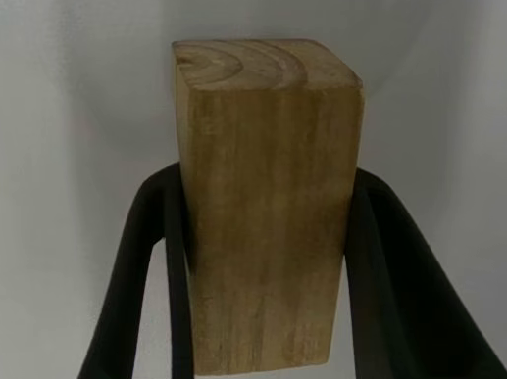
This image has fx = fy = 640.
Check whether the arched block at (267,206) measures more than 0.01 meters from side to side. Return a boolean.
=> True
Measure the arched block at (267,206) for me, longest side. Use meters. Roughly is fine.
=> About 0.06 meters
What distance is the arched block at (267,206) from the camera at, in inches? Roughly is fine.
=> About 4 inches
